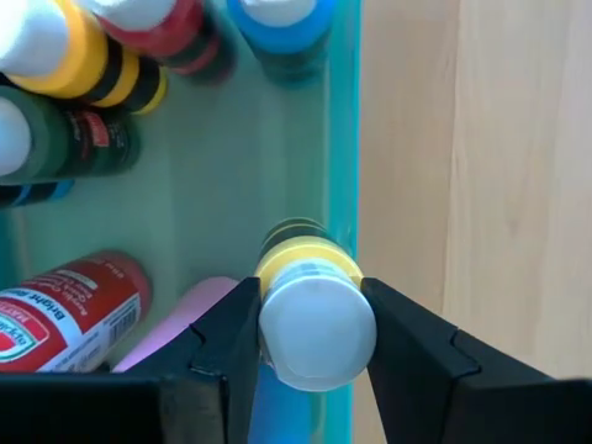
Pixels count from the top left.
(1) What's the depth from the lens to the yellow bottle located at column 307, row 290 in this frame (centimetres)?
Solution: about 8.5 cm
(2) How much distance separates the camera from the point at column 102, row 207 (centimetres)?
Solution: about 20.8 cm
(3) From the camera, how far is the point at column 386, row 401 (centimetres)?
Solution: about 8.5 cm
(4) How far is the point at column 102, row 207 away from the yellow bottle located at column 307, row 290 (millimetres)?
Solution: about 164 mm
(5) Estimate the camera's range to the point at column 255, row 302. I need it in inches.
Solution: about 3.5 in
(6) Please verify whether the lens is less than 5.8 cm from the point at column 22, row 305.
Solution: no
